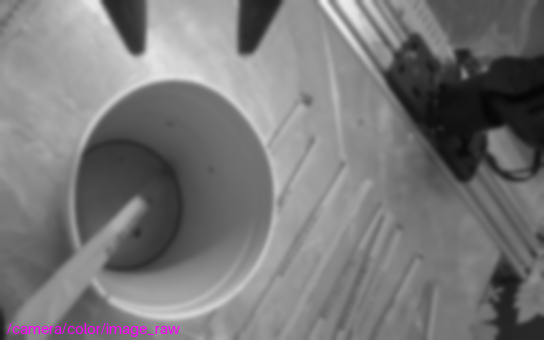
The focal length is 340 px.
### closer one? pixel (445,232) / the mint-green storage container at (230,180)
The mint-green storage container at (230,180)

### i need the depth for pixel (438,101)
49.6 cm

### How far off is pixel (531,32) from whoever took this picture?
65.2 cm

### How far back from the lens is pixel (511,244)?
61.1 cm

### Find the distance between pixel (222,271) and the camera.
19.0 cm

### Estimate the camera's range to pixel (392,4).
48.4 cm

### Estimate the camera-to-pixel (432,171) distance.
51.5 cm

